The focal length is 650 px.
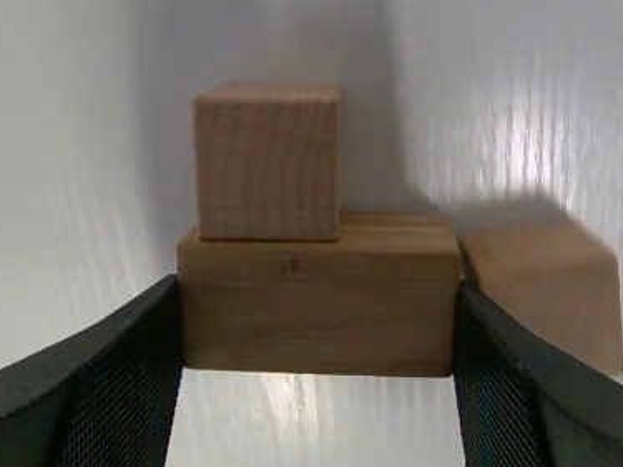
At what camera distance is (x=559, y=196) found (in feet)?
0.521

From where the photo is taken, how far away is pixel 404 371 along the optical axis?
14.1cm

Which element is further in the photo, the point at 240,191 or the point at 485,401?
the point at 240,191

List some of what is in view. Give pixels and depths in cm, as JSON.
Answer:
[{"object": "flat rectangular block", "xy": [319, 301], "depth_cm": 13.6}, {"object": "paler cube", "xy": [268, 163], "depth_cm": 13.4}]

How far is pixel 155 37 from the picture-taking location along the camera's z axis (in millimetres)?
152

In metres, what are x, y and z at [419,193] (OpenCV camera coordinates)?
(0.027, -0.010, 0.161)

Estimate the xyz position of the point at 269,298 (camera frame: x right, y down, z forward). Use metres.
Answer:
(-0.009, 0.013, 0.137)

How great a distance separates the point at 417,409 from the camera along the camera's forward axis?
0.592ft

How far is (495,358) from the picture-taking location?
100mm

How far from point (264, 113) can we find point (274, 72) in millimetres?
26

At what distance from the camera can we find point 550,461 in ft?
0.230

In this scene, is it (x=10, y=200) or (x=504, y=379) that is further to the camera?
(x=10, y=200)

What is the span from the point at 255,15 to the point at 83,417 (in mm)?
96

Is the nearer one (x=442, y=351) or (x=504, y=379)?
(x=504, y=379)

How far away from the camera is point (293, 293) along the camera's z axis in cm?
13.6

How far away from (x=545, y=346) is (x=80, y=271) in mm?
121

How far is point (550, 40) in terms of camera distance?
5.79 inches

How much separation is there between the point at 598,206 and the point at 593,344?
0.038 metres
